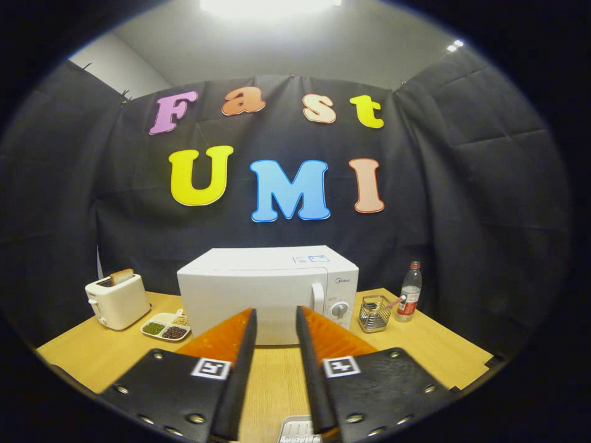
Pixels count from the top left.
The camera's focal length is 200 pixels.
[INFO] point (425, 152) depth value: 76.4 centimeters
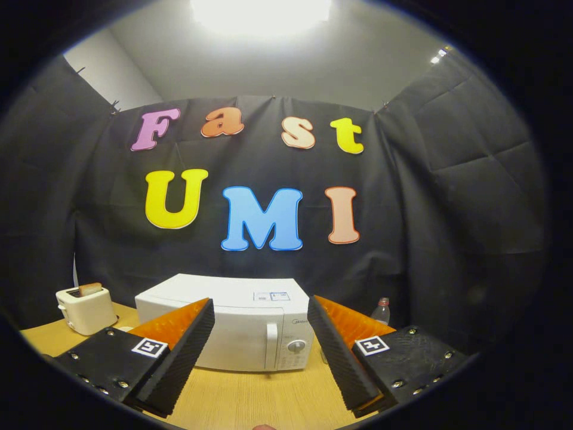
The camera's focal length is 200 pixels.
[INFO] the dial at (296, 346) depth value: 31.6 centimeters
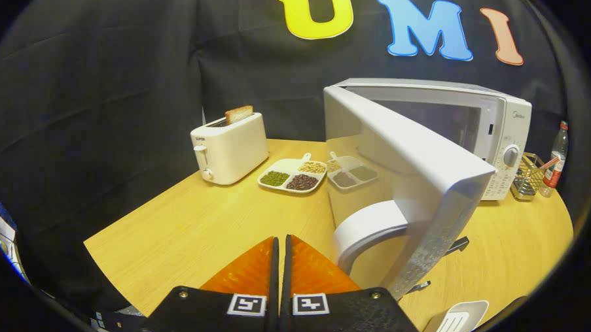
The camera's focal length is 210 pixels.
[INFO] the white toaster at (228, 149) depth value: 48.9 centimeters
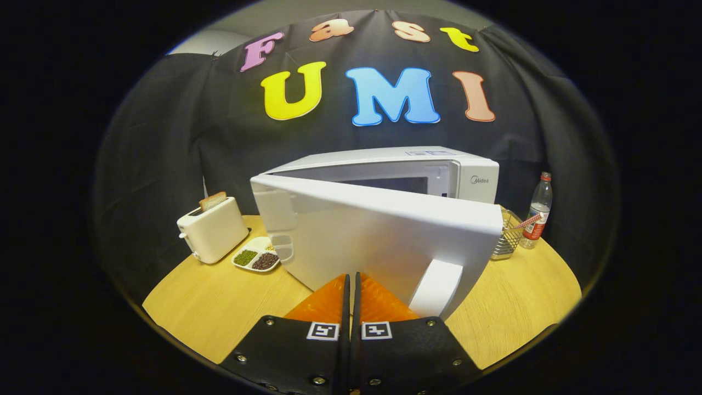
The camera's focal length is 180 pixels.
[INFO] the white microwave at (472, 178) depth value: 20.5 centimeters
